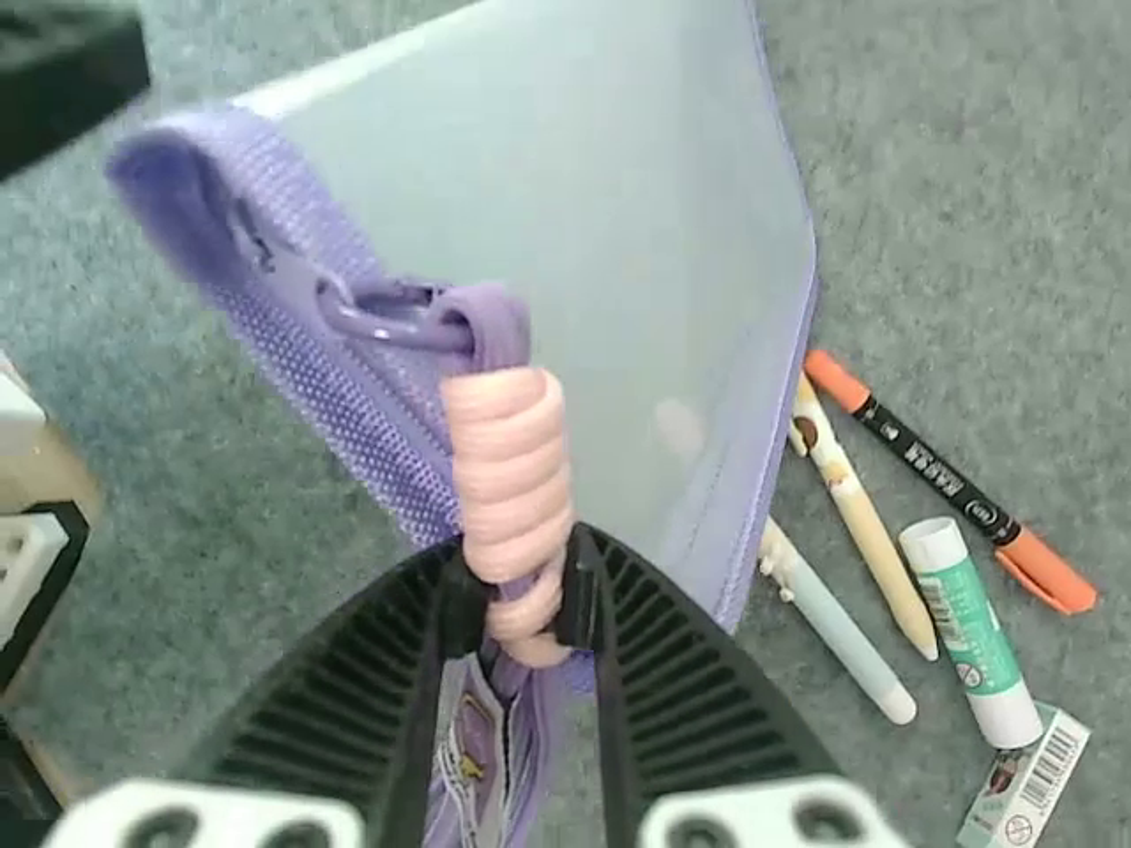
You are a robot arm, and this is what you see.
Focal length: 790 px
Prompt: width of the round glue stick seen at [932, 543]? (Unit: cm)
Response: The round glue stick seen at [932, 543] is approximately 1.9 cm in width.

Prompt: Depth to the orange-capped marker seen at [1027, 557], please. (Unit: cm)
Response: Relative to the camera, the orange-capped marker seen at [1027, 557] sits at a depth of 28.6 cm.

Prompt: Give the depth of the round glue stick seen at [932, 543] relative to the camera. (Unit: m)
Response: From the viewpoint of this photo, the round glue stick seen at [932, 543] is 0.276 m away.

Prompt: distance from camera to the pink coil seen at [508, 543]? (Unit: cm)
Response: The camera is separated from the pink coil seen at [508, 543] by 11.8 cm.

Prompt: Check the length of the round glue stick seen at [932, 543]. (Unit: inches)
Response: The longest side of the round glue stick seen at [932, 543] is approximately 3.2 in.

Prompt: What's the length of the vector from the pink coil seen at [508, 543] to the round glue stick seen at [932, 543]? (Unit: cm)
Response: The actual distance between the pink coil seen at [508, 543] and the round glue stick seen at [932, 543] is close to 20.7 cm.

